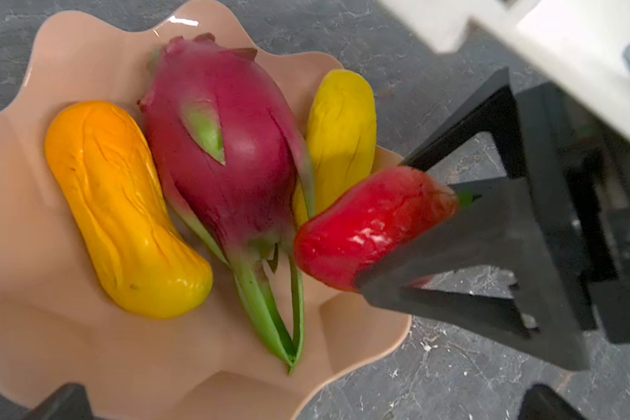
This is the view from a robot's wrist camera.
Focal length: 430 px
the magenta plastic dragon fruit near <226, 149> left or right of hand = Left.
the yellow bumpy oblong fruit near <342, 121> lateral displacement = 3.0 cm to the right.
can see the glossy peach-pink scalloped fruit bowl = Yes.
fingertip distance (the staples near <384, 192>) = Staples not found.
